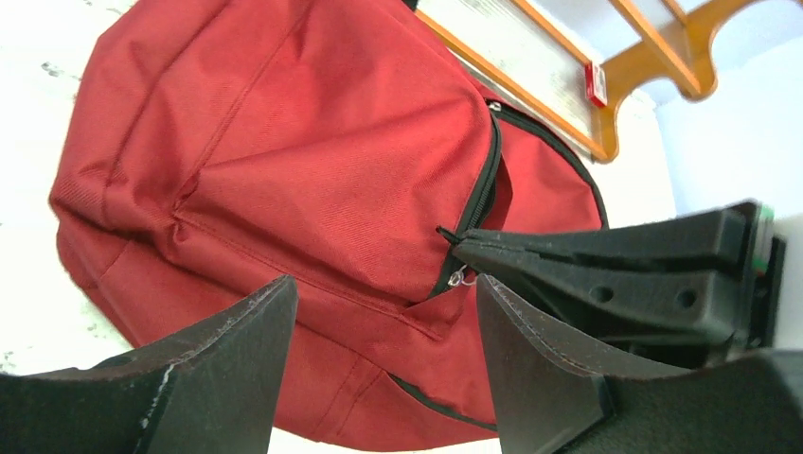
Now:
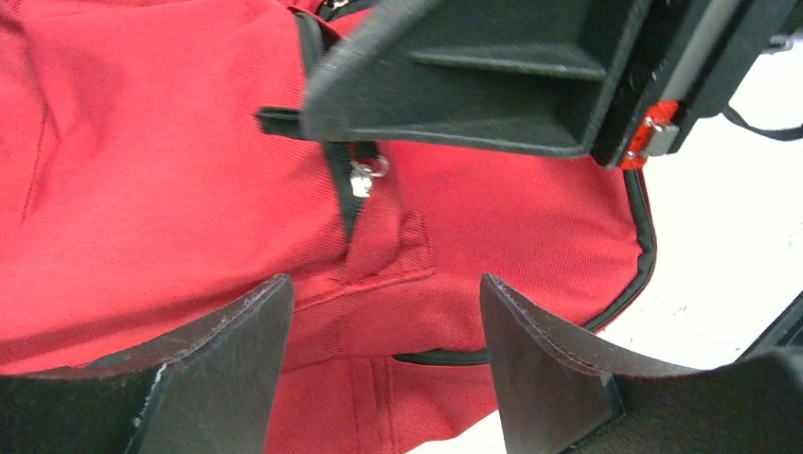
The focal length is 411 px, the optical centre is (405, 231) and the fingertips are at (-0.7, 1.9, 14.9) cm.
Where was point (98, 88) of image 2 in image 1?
[344, 57]
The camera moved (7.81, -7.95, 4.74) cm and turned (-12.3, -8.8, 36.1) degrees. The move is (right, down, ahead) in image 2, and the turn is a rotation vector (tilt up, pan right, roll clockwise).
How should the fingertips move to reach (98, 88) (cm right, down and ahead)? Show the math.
Match in image 1: (344, 57)
Lens distortion: small
Corrected for the turn = (344, 57) rotated by (12.3, 8.8, -36.1) degrees = (275, 13)
Parallax in x = 275 − 98 = 177 px
Pixels from centre = 275 − 405 = -130 px
Depth = (focal length × move right − pixels from centre × move ahead) ÷ parallax = (411 × 7.81 − (-130) × 4.74) ÷ 177 = (3209.91 − (-616.2)) ÷ 177 = 3826.11 ÷ 177 = 21.6 cm
Right of the camera ≈ -16.4 cm
Down from the camera ≈ -7.7 cm
From the fingertips = (right, down, depth) − fingertips = (-16.4, -7.7, 21.6) − (-0.7, 1.9, 14.9) = (-15.7, -9.6, 6.7) cm
Between the fingers? no
